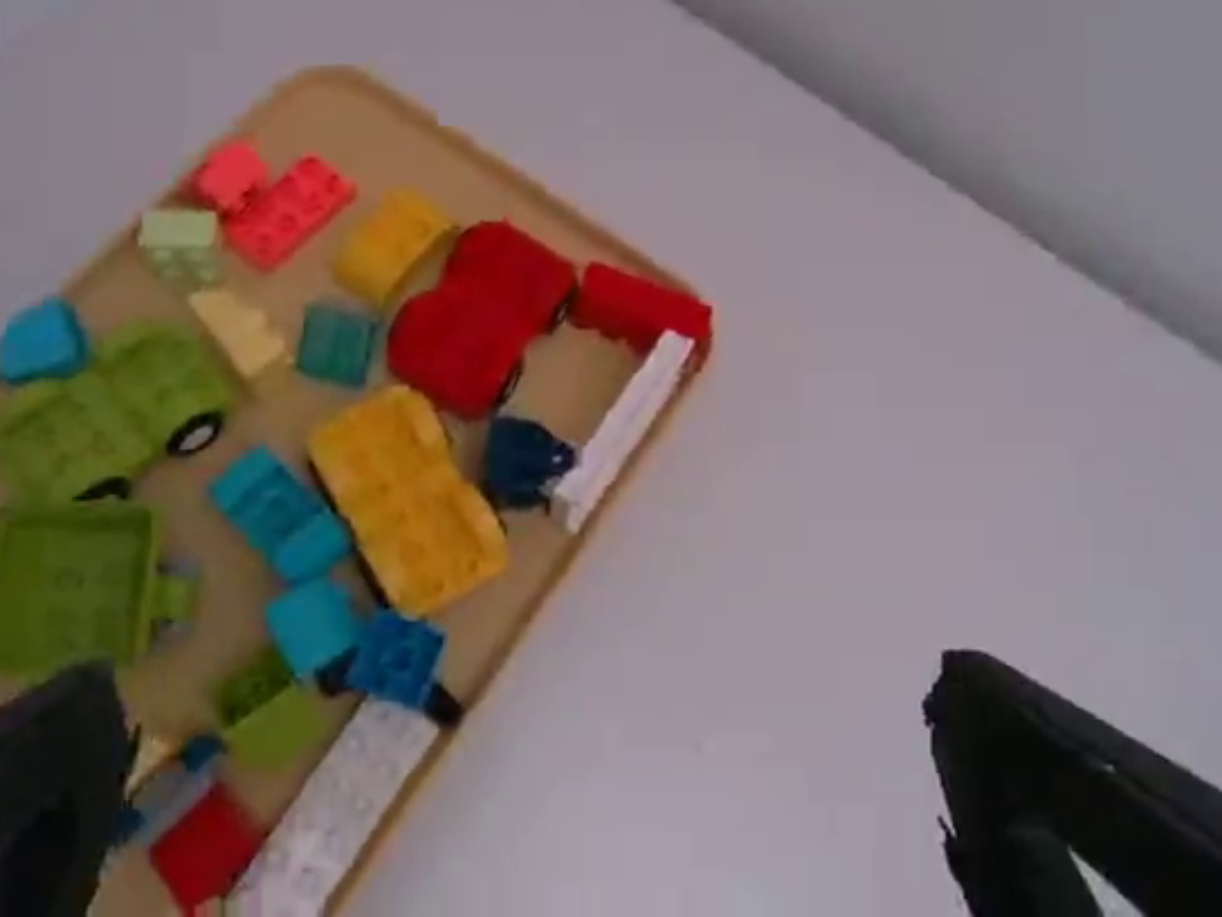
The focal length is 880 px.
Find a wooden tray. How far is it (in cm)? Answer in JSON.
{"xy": [564, 383], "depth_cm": 43.2}
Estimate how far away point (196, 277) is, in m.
0.420
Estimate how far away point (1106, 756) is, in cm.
6.9
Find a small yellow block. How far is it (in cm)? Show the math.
Position in the image: (389, 243)
Edges: (349, 293), (430, 202)
Apparent size = sqrt((430 - 349)^2 + (293 - 202)^2) = 122 px
Real size ≈ 6.1 cm
Depth = focal length * real size / apparent size = 880 * 6.1 / 122 = 44.0 cm
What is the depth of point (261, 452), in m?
0.380
